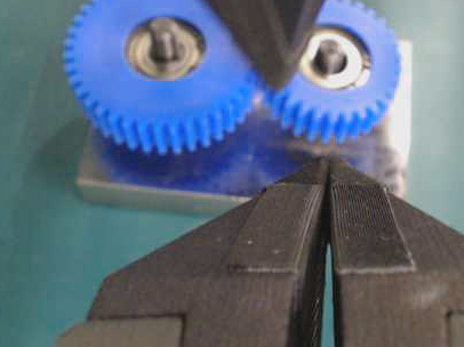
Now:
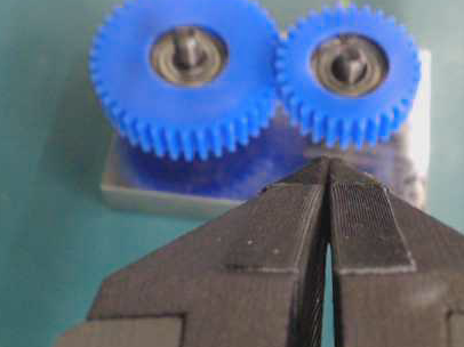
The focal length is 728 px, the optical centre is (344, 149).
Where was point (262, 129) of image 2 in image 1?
[237, 123]
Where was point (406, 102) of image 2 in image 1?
[389, 94]
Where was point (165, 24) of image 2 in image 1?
[141, 16]
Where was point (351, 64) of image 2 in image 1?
[332, 57]
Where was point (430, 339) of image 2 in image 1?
on the gripper
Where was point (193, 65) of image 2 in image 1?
[170, 58]
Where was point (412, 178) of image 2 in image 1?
[392, 170]
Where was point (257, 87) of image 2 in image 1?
[236, 80]
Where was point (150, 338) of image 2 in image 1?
on the gripper
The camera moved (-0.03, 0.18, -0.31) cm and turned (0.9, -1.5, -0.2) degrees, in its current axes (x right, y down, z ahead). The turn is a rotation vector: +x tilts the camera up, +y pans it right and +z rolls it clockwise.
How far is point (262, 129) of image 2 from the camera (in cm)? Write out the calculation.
Same point in image 1: (237, 123)
Lens distortion: small
With the camera's turn undone = (237, 123) rotated by (-0.9, 1.5, 0.2) degrees = (257, 134)
Parallax in x = 257 − 262 = -5 px, too small to triangulate
Depth ≈ 34.4 cm
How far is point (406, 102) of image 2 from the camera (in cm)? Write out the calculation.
Same point in image 1: (389, 94)
Lens distortion: small
With the camera's turn undone = (389, 94) rotated by (-0.9, 1.5, 0.2) degrees = (408, 106)
Parallax in y = 106 − 102 = 4 px, too small to triangulate
Depth ≈ 30.6 cm
